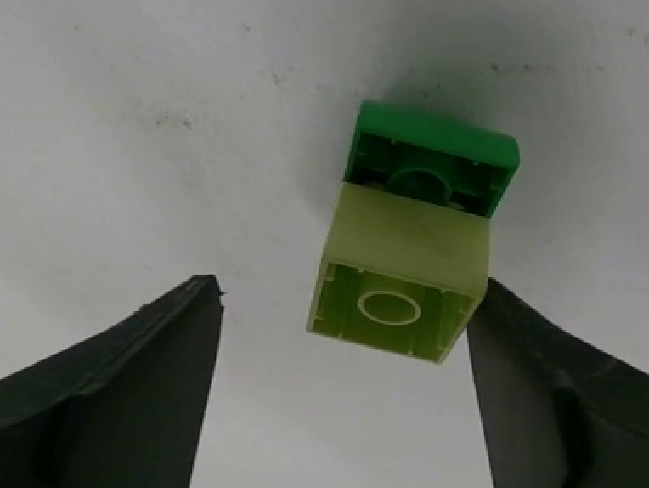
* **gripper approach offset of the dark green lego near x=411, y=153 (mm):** 9
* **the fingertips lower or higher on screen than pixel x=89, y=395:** higher
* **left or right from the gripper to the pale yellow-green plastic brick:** right
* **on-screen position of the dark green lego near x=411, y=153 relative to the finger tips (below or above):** above
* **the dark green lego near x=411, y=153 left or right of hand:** right
